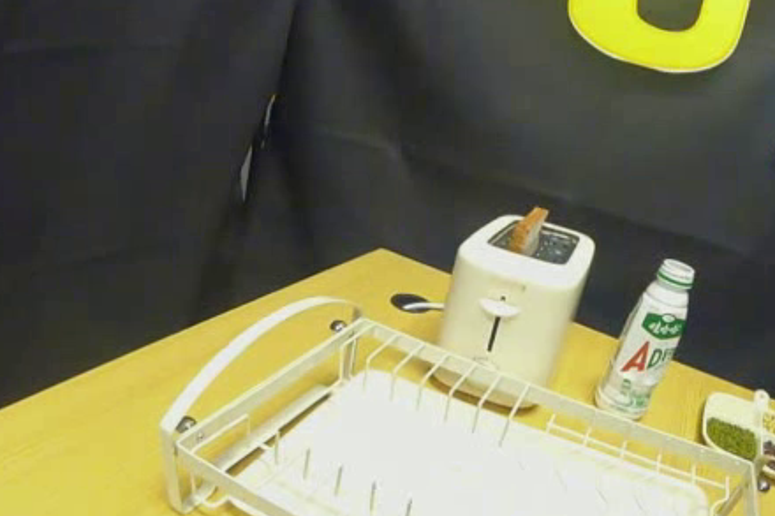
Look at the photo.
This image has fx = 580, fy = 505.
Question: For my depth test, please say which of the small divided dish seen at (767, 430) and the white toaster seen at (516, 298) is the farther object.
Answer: small divided dish

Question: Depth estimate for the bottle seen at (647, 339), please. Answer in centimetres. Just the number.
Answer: 55.0

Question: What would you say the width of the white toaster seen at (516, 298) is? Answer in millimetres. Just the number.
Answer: 120

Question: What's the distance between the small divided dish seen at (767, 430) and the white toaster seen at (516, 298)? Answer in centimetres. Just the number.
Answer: 38.5

